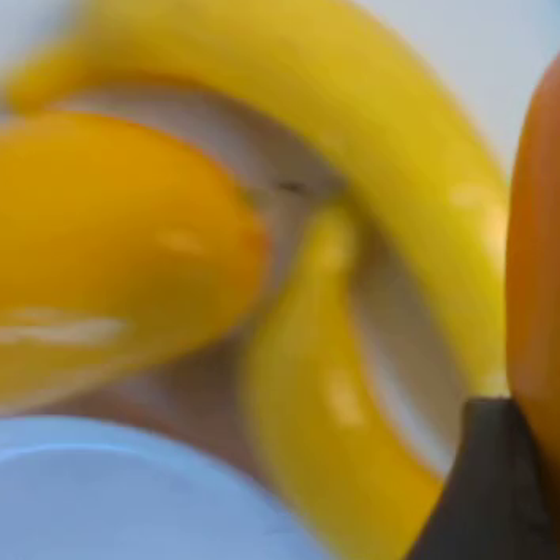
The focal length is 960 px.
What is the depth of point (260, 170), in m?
0.26
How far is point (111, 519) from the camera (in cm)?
27.5
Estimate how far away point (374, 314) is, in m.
0.26
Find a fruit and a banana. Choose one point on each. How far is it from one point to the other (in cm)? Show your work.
Fruit: pixel (94, 250), depth ≈ 20.9 cm
Banana: pixel (361, 491), depth ≈ 22.5 cm
Offset across the image ≈ 8.0 cm
Depth offset = 22.5 - 20.9 = 1.6 cm
Total distance = √(offset across the image² + depth offset²) = √(8.0² + 1.6²) = 8.2 cm
